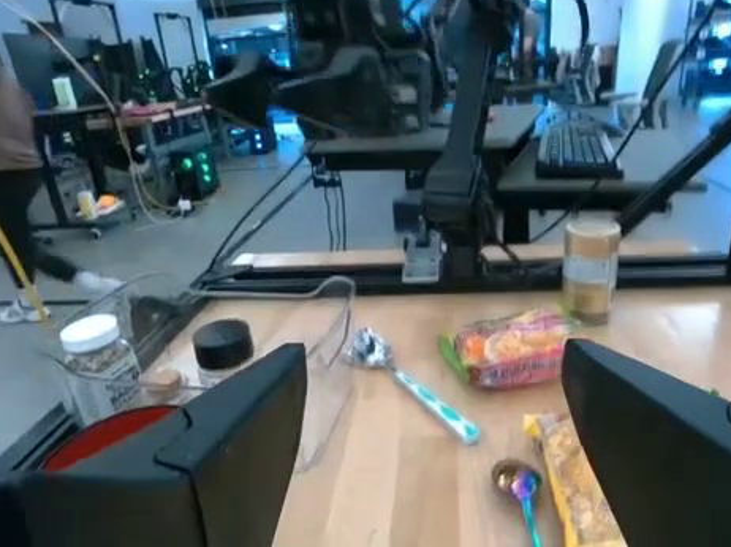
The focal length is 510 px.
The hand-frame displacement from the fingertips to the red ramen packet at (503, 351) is 0.102 m right, 0.184 m down and 0.331 m forward.
